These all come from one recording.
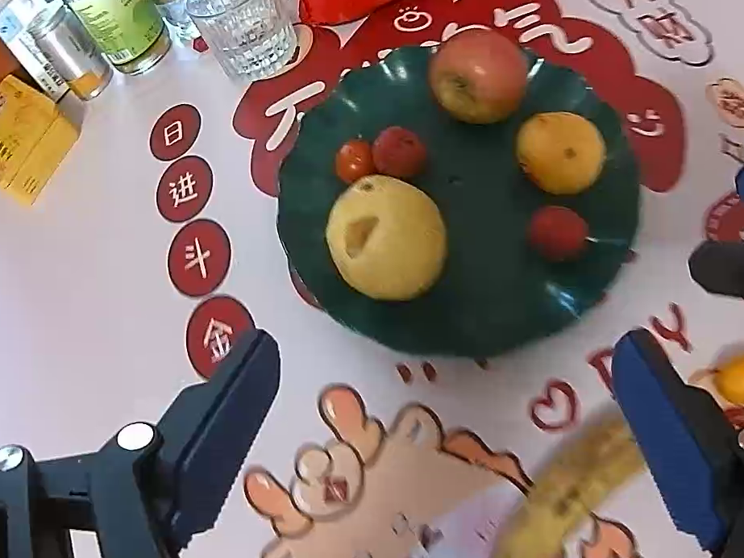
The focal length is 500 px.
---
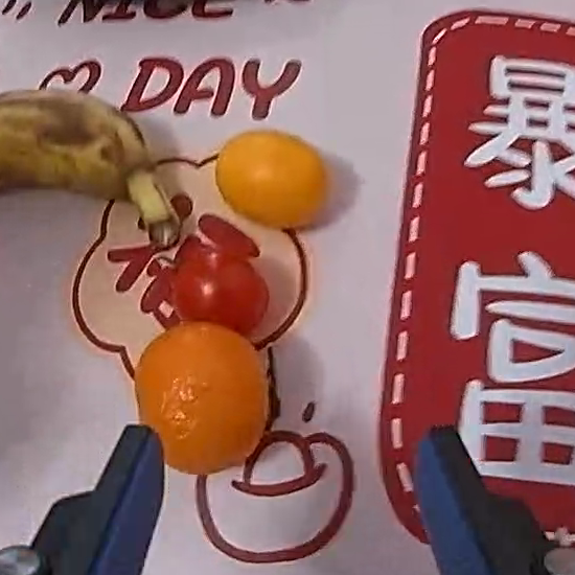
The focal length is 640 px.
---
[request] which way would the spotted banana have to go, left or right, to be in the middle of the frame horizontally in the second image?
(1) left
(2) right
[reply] 2
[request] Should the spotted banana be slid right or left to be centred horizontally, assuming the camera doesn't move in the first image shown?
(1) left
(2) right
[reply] 1
